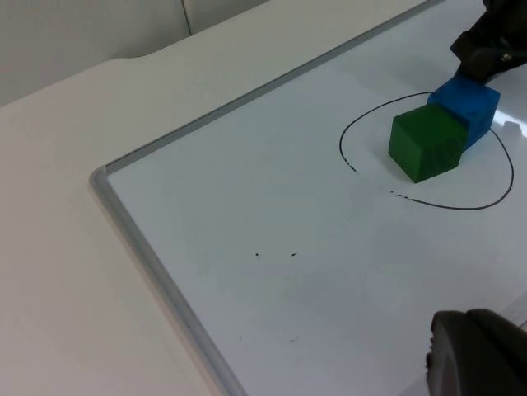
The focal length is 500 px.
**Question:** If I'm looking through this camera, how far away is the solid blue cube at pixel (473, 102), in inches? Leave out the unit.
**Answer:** 19.1

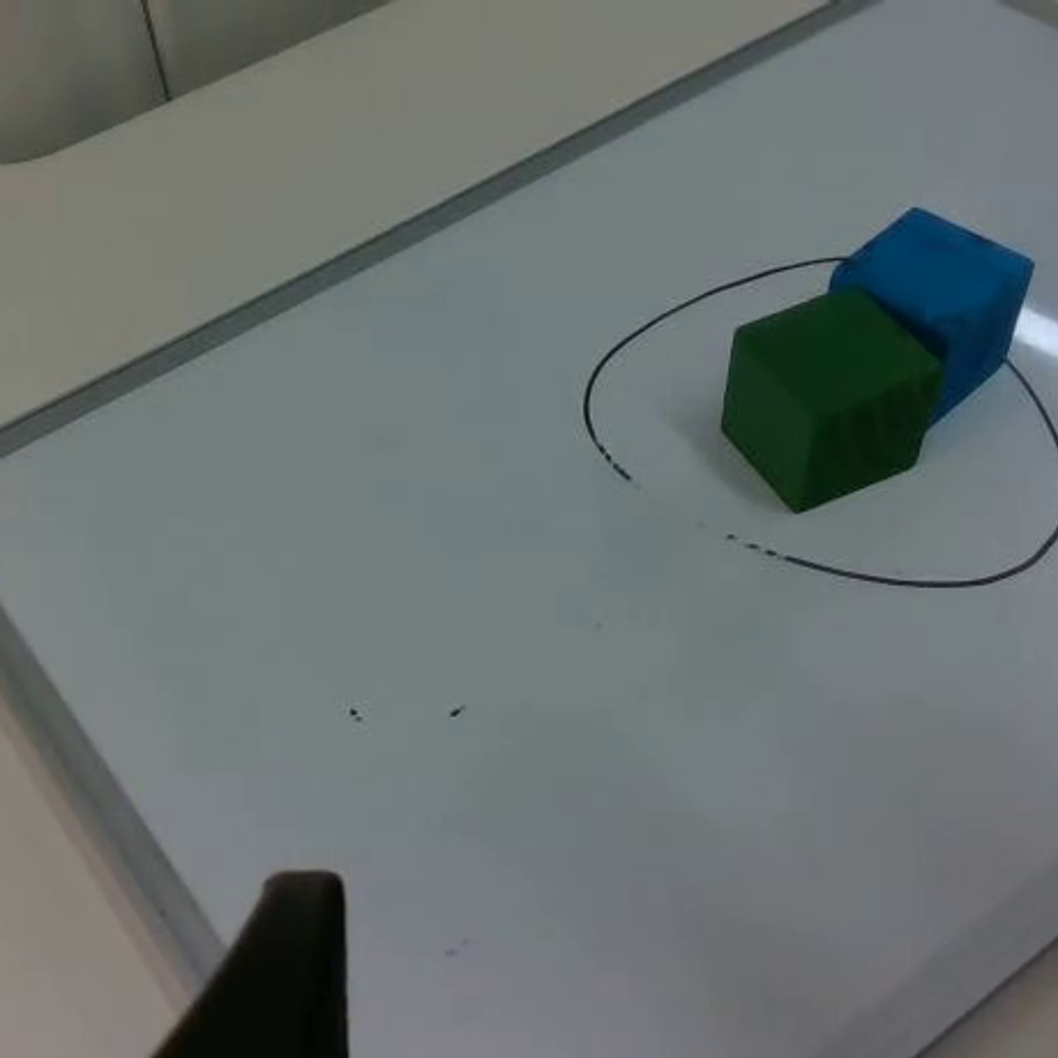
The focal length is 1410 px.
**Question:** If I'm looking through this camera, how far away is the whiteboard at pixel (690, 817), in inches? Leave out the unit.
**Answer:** 16.7

